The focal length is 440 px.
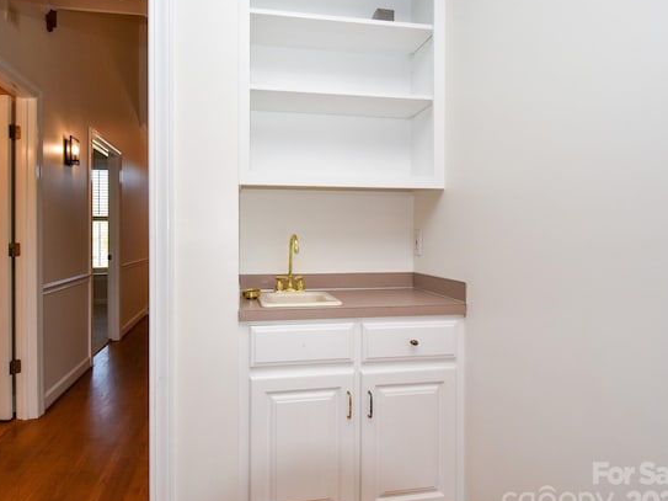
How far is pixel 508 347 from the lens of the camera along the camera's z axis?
4.91 ft

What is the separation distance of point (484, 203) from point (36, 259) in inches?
106

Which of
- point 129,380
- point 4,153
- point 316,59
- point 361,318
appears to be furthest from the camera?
point 129,380

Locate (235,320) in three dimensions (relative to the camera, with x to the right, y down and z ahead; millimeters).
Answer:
(-356, 252, 1579)

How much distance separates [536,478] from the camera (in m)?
1.37

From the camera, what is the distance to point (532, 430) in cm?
140

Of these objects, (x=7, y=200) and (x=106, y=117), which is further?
(x=106, y=117)

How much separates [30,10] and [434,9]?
8.05 feet

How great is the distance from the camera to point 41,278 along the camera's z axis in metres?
2.80

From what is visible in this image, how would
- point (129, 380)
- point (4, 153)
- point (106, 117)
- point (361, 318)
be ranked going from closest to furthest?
1. point (361, 318)
2. point (4, 153)
3. point (129, 380)
4. point (106, 117)

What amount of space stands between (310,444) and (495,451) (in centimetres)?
66

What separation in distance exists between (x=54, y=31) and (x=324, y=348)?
10.2 ft

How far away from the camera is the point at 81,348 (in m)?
3.62

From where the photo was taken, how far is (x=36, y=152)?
2.74m

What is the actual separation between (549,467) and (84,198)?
3.85m

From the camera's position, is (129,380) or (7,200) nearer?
(7,200)

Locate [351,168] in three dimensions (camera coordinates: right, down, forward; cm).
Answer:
(9, -42, 219)

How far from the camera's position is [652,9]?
3.17ft

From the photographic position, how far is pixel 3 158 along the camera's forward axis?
2.66m

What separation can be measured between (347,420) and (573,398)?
0.78m

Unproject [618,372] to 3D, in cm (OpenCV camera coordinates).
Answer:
(69, 30, 109)

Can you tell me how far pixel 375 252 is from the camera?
7.38 feet

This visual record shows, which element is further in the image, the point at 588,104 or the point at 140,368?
the point at 140,368
